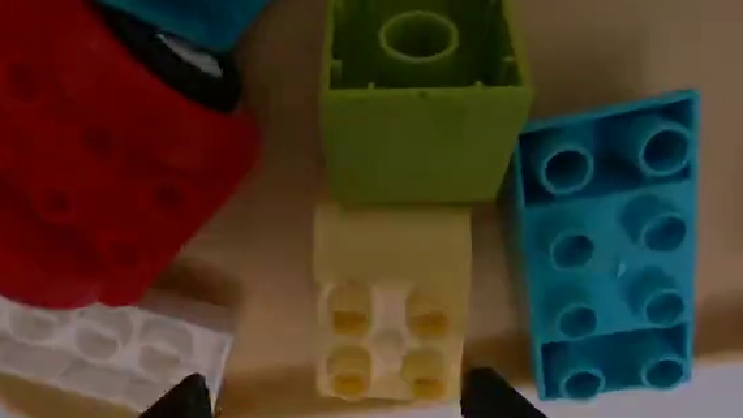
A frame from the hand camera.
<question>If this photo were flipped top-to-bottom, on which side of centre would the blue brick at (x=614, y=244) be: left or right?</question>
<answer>Right.</answer>
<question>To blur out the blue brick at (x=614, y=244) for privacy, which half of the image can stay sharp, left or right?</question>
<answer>Left.</answer>
